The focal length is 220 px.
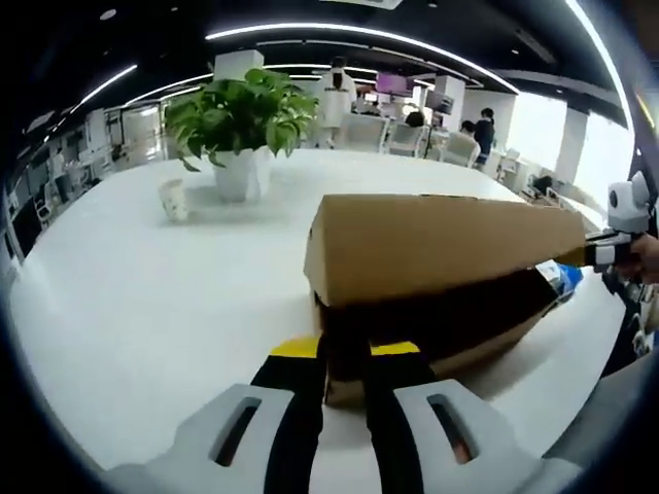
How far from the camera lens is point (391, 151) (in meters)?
2.621

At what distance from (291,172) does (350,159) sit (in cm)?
30.4

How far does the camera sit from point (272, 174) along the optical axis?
0.646 metres

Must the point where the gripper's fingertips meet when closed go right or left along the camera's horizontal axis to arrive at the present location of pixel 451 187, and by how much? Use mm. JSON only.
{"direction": "right", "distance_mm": 415}

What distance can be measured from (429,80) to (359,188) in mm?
7378

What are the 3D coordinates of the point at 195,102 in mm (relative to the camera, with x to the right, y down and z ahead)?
(-274, -260, 289)

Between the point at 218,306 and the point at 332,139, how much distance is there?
2.198 m

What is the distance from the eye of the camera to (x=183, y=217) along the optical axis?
0.400 m

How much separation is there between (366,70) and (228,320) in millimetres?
7128

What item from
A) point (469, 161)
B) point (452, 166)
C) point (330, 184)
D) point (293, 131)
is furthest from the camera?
point (469, 161)

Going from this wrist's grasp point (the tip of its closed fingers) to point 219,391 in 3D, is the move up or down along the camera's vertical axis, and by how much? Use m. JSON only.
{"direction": "down", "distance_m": 0.103}

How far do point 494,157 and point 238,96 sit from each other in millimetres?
4701

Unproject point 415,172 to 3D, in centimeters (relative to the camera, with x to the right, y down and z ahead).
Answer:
(30.5, -26.1, 80.4)

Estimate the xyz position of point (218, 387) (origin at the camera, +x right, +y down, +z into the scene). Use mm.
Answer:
(-121, 151, 156)

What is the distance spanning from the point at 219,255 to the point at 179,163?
0.866 meters

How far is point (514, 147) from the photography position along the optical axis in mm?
3779

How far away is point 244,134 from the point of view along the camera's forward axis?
0.377 metres

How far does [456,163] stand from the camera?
8.416 ft

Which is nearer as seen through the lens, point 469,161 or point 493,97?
point 469,161

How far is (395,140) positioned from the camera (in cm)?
253.1

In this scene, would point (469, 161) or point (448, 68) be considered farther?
point (448, 68)

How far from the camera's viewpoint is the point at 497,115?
4.132 meters

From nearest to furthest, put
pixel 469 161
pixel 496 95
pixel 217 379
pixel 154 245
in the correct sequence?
pixel 217 379
pixel 154 245
pixel 469 161
pixel 496 95

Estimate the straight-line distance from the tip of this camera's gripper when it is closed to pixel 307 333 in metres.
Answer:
0.123

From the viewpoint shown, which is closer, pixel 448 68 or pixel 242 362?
pixel 242 362

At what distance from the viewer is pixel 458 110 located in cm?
510.0

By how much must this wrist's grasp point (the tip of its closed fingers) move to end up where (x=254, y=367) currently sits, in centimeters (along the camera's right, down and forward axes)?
(-8.4, 8.4, 6.0)
